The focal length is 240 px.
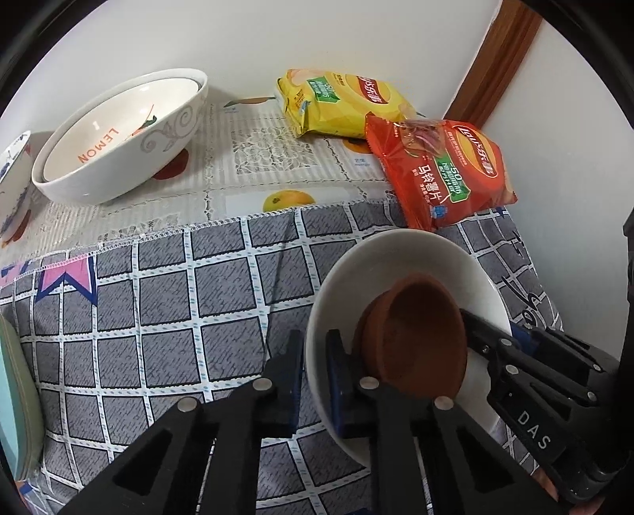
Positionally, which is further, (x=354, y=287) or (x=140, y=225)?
(x=140, y=225)

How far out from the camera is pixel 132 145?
0.110 metres

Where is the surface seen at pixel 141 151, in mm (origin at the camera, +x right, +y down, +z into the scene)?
(-118, -86, 121)

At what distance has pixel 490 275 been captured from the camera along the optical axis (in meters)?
0.196

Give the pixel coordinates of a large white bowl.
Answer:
(119, 135)

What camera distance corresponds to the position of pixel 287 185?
19.0cm

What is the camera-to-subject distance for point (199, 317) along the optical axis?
13.7cm

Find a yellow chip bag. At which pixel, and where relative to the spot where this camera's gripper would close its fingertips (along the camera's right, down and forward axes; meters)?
(341, 103), offset (0.028, -0.206, 0.066)

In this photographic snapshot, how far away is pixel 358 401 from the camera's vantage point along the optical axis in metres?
0.073

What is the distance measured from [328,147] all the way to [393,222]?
0.364 ft

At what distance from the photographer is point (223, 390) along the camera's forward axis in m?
0.123

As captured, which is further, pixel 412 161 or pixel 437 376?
pixel 412 161

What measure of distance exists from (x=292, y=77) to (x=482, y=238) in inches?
10.81

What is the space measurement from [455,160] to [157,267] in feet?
0.836

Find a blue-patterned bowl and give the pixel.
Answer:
(14, 174)

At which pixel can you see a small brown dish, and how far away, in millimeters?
(416, 337), 128 millimeters

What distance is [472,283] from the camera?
0.412 feet

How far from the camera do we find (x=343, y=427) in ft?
0.213

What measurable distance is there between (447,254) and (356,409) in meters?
0.102

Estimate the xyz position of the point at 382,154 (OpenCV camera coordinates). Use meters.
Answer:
(0.058, -0.102, 0.181)

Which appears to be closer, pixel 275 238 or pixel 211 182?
pixel 275 238

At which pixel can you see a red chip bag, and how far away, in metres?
(440,170), 0.164 metres
